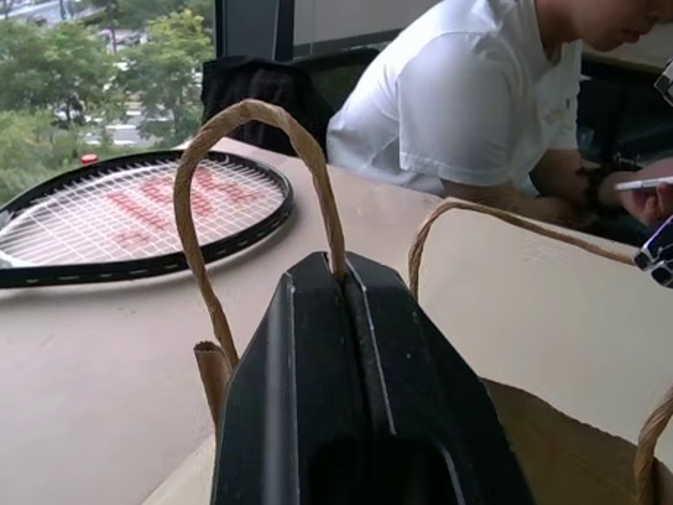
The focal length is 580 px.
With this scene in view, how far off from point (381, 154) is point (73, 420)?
2.087 ft

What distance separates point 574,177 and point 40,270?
2.411 ft

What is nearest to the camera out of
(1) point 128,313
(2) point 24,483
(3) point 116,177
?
(2) point 24,483

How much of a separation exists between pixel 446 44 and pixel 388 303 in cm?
76.3

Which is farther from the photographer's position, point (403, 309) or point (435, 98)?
point (435, 98)

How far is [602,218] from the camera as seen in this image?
2.813 ft

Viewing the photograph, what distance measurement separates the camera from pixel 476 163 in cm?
83.0

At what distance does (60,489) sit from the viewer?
0.321 metres

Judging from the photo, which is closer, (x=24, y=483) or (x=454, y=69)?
(x=24, y=483)

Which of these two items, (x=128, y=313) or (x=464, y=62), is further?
(x=464, y=62)

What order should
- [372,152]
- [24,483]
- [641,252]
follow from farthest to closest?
[372,152] > [24,483] > [641,252]

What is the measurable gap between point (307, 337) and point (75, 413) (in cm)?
35.5

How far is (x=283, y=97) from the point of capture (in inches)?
36.43

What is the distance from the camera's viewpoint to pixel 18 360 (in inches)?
15.80

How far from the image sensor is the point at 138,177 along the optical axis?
2.040 ft

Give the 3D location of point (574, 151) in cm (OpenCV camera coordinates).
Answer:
(36.2, -15.4, 90.2)

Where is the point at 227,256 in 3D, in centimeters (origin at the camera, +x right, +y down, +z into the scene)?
(-10.0, 0.4, 52.6)

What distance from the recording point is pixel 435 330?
76 mm

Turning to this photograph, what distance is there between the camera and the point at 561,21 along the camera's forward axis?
782 mm

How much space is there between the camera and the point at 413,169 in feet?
2.810

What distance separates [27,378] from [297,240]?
0.277 metres

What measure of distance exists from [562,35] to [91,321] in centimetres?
70.6

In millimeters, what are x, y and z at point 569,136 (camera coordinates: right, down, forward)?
(360, -179, 915)
